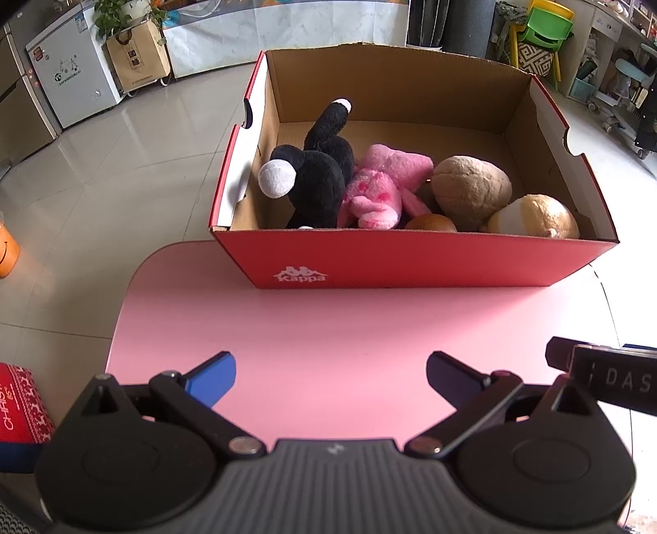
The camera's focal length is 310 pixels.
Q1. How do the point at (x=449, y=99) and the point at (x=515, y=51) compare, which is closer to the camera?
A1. the point at (x=449, y=99)

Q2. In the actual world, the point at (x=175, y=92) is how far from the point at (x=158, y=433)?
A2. approximately 158.6 centimeters

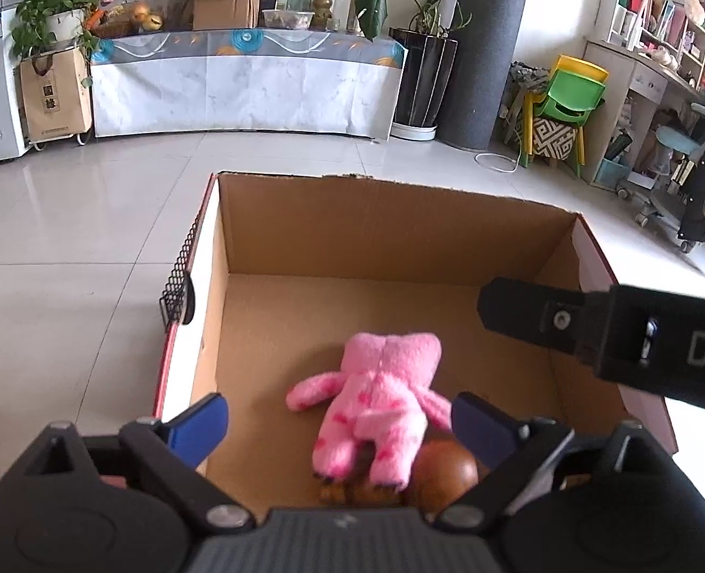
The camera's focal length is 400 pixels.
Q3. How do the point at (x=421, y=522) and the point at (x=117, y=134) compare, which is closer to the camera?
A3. the point at (x=421, y=522)

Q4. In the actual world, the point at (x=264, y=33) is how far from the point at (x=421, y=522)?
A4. approximately 148.9 centimeters

